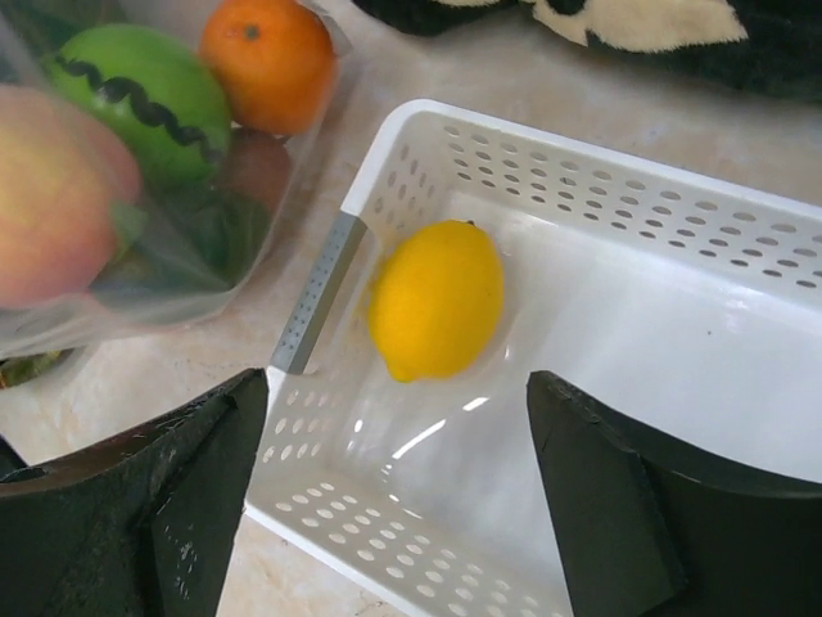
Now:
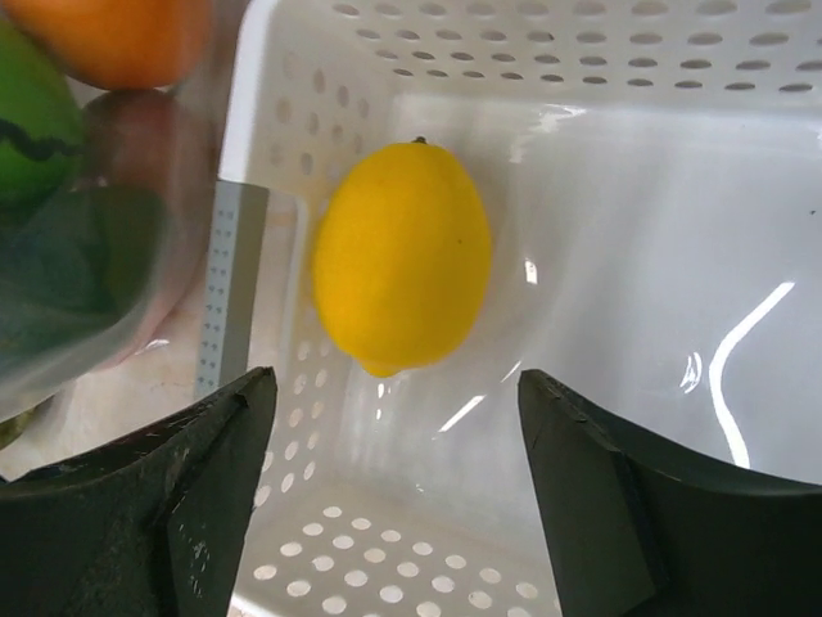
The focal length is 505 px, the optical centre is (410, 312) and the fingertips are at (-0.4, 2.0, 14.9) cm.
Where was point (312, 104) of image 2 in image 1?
[406, 180]
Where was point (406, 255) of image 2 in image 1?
[453, 291]
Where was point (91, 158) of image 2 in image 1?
[225, 169]
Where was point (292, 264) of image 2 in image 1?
[358, 283]
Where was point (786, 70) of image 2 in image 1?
[703, 240]
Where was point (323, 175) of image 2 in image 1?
[396, 228]
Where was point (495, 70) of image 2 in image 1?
[529, 192]
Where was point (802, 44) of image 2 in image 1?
[712, 228]
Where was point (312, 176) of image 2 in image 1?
[390, 226]
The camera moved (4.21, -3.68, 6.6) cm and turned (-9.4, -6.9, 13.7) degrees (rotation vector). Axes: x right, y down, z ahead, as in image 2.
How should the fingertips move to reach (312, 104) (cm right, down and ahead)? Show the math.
In image 1: (406, 180)
Lens distortion: small
Corrected for the turn = (406, 180) rotated by (9.4, 6.9, -13.7) degrees = (425, 85)
Disparity in x = 425 - 312 = 113 px
Pixels from centre = 425 - 410 = 15 px
Depth = (focal length × move right - pixels from centre × move ahead) / disparity = (505 × 4.21 - 15 × 6.6) / 113 = (2126.05 - 99) / 113 = 2027.05 / 113 = 17.9 cm
Right of the camera = (x - centre x) × depth / focal length = (312 - 410) × 17.9 / 505 = -3.5 cm
Down from the camera = (y - centre y) × depth / focal length = (104 - 312) × 17.9 / 505 = -7.4 cm
From the fingertips = (right, down, depth) - fingertips = (-3.5, -7.4, 17.9) - (-0.4, 2.0, 14.9) = (-3.1, -9.4, 3.0) cm
Would the fingertips close on that exact spot? no
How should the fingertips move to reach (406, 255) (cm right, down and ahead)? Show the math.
In image 1: (453, 291)
Lens distortion: small
Corrected for the turn = (453, 291) rotated by (9.4, 6.9, -13.7) degrees = (500, 189)
Disparity in x = 500 - 406 = 94 px
Pixels from centre = 500 - 410 = 90 px
Depth = (focal length × move right - pixels from centre × move ahead) / disparity = (505 × 4.21 - 90 × 6.6) / 94 = (2126.05 - 594) / 94 = 1532.05 / 94 = 16.3 cm
Right of the camera = (x - centre x) × depth / focal length = (406 - 410) × 16.3 / 505 = -0.1 cm
Down from the camera = (y - centre y) × depth / focal length = (255 - 312) × 16.3 / 505 = -1.8 cm
From the fingertips = (right, down, depth) - fingertips = (-0.1, -1.8, 16.3) - (-0.4, 2.0, 14.9) = (0.3, -3.8, 1.4) cm
Would the fingertips close on that exact spot? no
